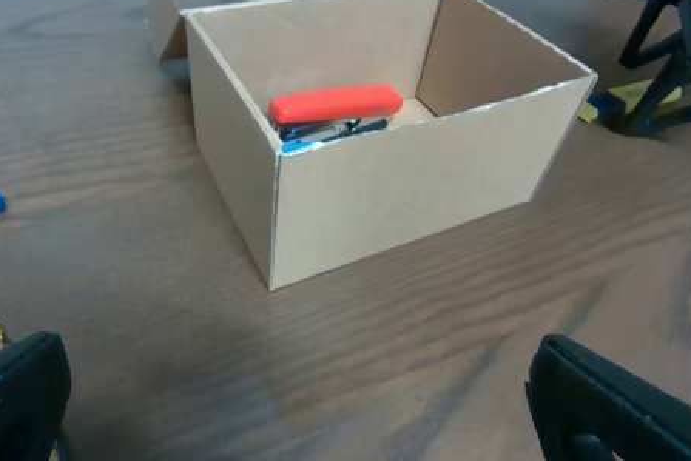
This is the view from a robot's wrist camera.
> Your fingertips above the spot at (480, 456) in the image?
yes
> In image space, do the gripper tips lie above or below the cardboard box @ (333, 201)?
below
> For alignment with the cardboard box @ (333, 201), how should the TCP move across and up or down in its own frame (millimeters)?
right by 19 mm, down by 40 mm
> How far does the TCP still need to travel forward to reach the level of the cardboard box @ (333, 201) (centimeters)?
14.0 cm
